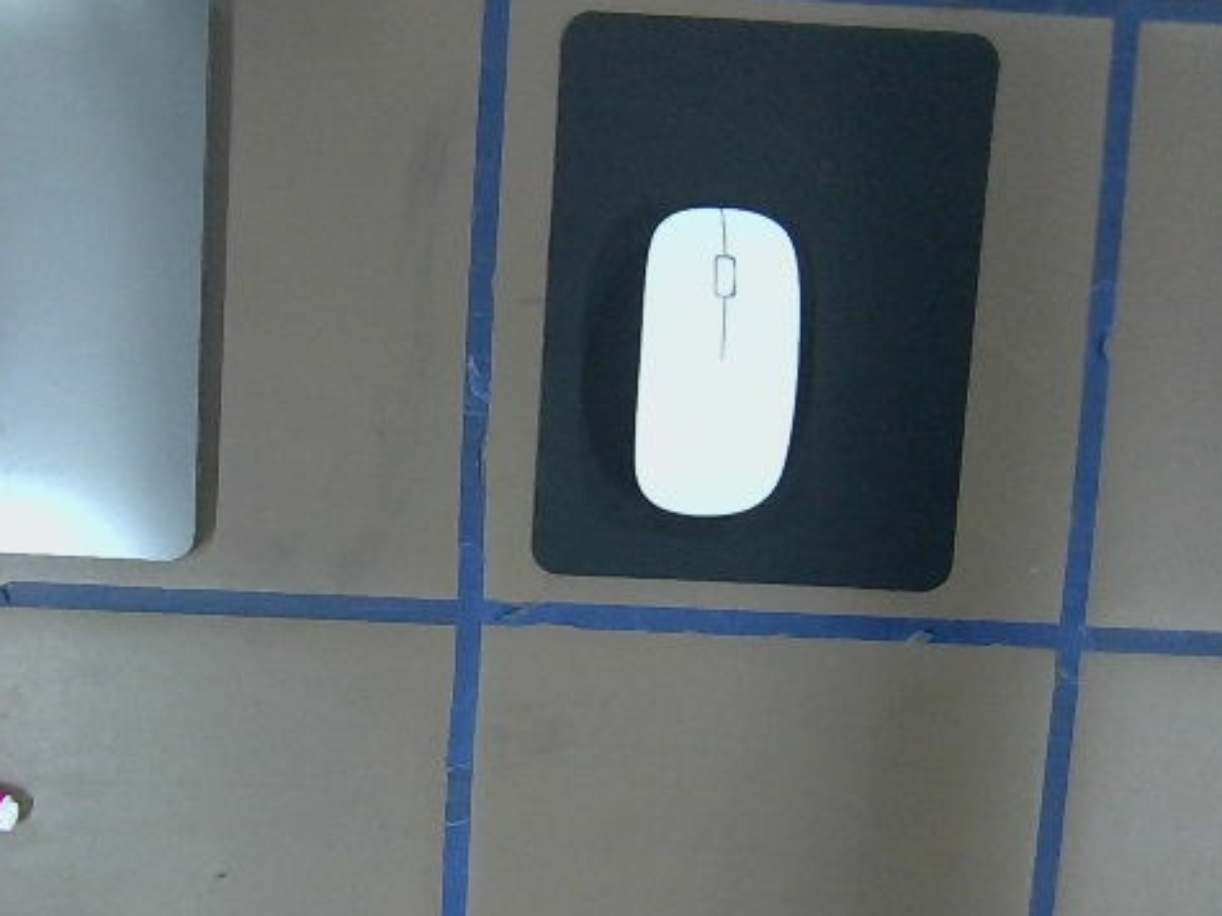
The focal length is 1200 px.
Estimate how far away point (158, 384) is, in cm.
45.0
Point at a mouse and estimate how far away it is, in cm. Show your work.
Pixel: (724, 276)
Endpoints: (710, 514), (728, 209)
Size in pixels = √((728 - 710)² + (514 - 209)²) = 306 px
Real size ≈ 11.1 cm
Depth = focal length × real size / size in pixels = 1200 × 11.1 / 306 = 43.5 cm
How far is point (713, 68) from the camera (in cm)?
44.6
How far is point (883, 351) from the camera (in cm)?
45.9
